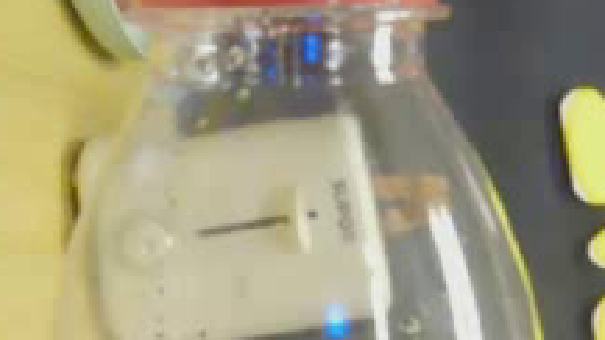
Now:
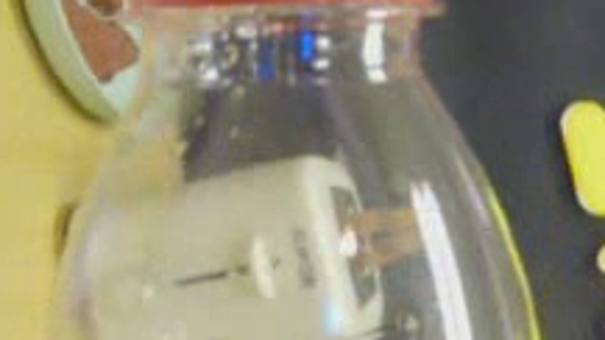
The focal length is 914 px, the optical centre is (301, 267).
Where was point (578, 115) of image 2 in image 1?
[578, 102]
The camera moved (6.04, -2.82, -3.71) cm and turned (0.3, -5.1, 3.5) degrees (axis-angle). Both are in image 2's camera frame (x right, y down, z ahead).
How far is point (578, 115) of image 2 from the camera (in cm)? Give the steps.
In image 1: (578, 102)
Lens distortion: too large to triangulate
Estimated depth ≈ 85.5 cm
